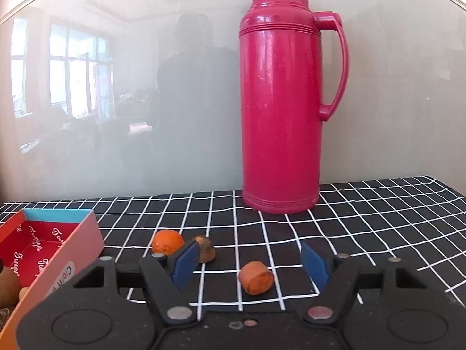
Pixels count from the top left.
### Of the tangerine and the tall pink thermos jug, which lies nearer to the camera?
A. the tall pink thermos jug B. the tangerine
B. the tangerine

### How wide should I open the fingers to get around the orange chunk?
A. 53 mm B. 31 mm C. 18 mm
B. 31 mm

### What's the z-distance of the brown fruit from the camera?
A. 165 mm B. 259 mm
B. 259 mm

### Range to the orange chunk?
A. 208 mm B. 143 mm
A. 208 mm

